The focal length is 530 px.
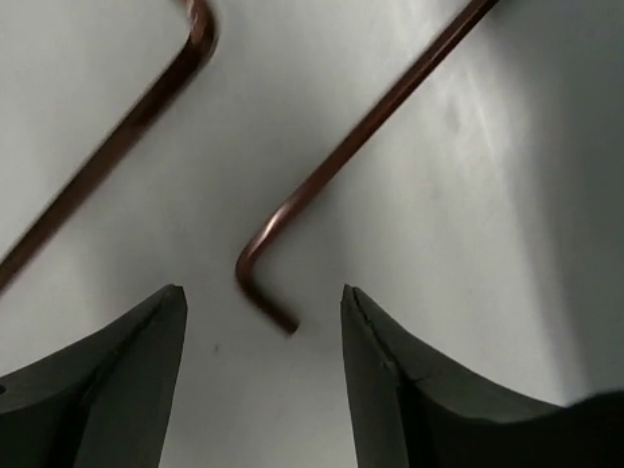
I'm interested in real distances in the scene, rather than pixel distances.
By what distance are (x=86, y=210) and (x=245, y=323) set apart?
0.072 metres

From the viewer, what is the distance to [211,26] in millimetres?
167

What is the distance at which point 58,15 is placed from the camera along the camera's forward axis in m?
0.171

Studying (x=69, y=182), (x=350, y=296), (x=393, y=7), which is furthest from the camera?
(x=69, y=182)

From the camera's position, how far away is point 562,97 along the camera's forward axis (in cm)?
16.5

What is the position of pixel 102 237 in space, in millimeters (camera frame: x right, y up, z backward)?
(-78, -1, -192)

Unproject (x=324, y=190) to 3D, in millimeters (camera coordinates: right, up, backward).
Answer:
(4, 15, -180)

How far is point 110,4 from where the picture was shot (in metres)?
0.168

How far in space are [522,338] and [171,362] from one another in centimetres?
12.4

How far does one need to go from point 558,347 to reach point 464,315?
0.115ft

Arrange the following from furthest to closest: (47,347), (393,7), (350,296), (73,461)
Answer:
(47,347) > (393,7) > (350,296) > (73,461)

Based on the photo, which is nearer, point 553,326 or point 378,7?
point 378,7

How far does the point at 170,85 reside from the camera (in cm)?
17.2

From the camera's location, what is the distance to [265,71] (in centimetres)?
17.0

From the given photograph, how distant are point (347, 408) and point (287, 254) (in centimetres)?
6.6

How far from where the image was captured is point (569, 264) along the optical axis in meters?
0.180

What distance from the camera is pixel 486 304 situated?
0.611ft

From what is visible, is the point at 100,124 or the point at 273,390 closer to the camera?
the point at 100,124

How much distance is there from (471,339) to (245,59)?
12.4cm

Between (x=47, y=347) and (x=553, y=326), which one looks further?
(x=47, y=347)

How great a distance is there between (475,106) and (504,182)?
0.026 m

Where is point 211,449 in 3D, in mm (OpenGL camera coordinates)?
(-42, -90, -215)

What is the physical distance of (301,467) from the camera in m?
0.213
